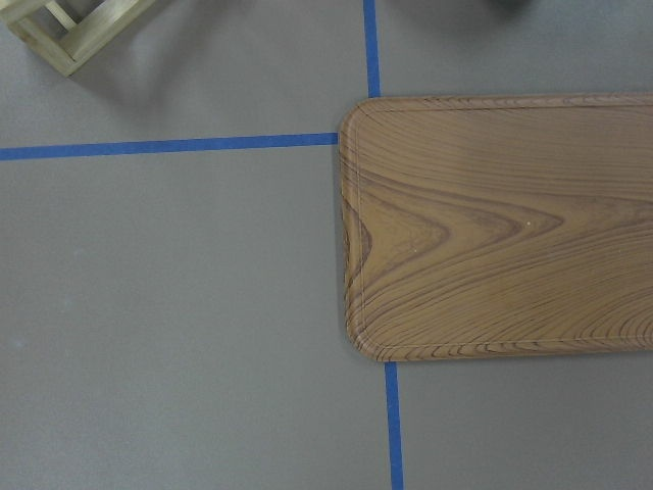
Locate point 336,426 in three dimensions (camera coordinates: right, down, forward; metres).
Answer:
(0.007, 0.146, 0.388)

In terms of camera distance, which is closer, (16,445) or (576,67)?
(16,445)

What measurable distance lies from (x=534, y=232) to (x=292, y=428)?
0.837ft

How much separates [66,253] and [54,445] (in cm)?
15.5

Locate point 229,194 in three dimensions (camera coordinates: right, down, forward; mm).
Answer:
(-81, -44, 394)

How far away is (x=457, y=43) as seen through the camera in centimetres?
40.6

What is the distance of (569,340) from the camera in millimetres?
389

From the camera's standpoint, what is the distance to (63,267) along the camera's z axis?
1.271 ft

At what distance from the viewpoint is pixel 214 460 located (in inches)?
15.14

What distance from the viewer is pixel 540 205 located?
39.1 centimetres

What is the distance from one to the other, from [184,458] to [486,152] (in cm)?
35.1

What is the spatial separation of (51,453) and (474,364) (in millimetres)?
352

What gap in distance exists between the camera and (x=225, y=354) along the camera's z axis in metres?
0.39

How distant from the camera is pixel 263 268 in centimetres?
39.2

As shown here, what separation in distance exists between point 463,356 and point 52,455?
0.34 meters

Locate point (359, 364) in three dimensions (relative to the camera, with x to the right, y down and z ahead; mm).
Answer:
(27, 96, 390)

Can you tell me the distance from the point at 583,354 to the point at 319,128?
0.952ft

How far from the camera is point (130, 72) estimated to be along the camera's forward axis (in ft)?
1.30

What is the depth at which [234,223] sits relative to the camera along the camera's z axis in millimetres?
393
